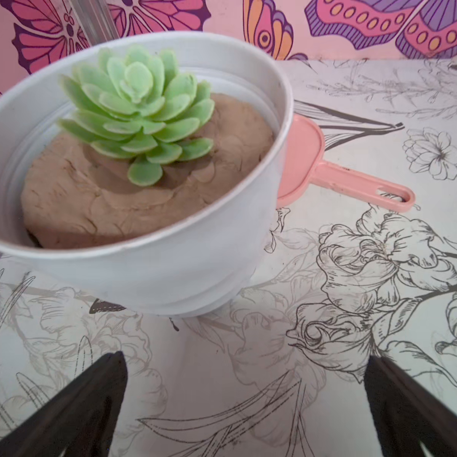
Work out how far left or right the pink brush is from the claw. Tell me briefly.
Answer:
Looks like 2.0 inches right.
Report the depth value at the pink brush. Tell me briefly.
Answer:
9.1 inches.
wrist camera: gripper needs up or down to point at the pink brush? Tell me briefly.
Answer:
Should be up.
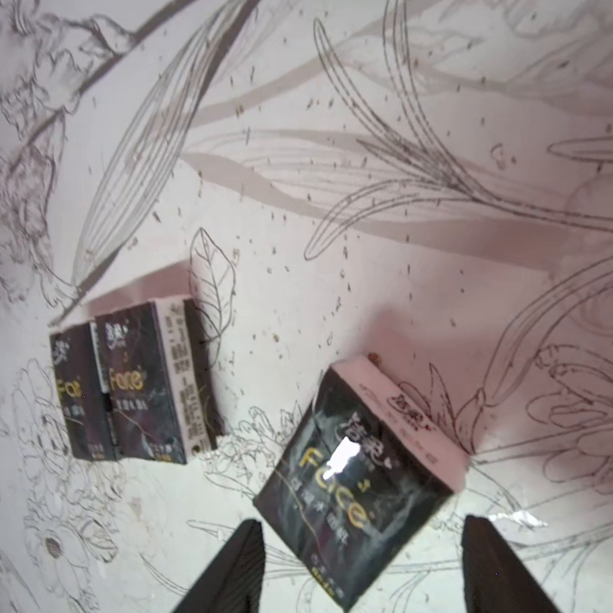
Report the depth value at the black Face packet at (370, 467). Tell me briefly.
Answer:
4.3 inches.
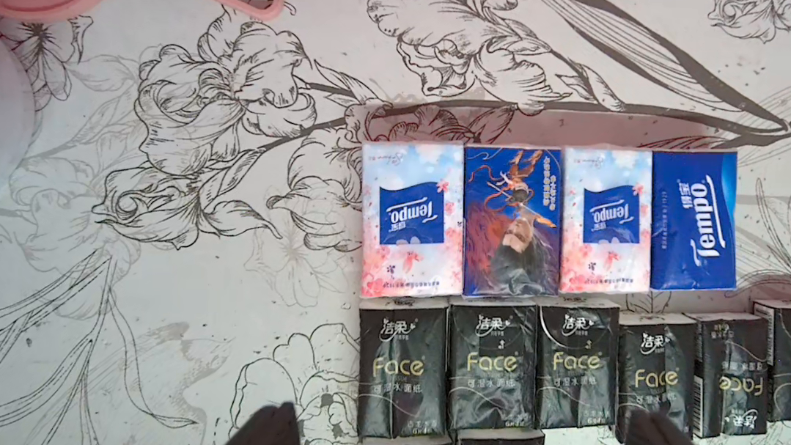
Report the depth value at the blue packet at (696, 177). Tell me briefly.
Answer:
10.7 inches.
